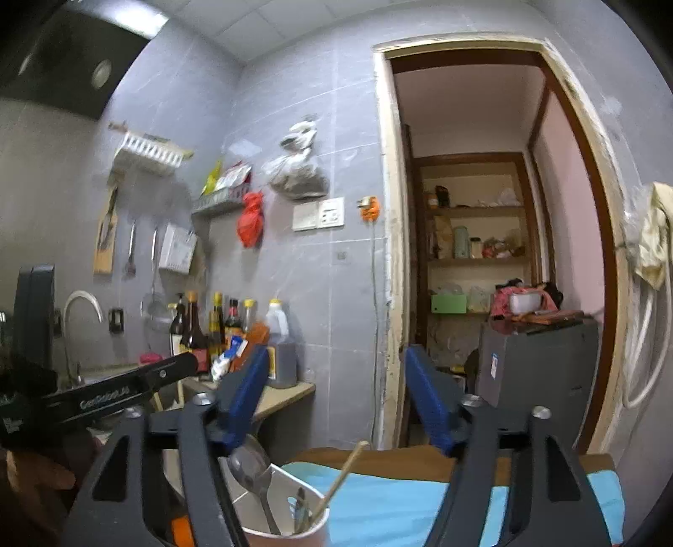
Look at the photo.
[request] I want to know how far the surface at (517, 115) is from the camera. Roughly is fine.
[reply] 129 centimetres
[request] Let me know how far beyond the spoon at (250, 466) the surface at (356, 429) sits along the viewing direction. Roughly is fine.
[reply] 51 centimetres
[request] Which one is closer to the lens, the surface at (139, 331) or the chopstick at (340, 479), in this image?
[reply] the chopstick at (340, 479)
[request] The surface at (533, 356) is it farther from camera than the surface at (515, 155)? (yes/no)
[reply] no
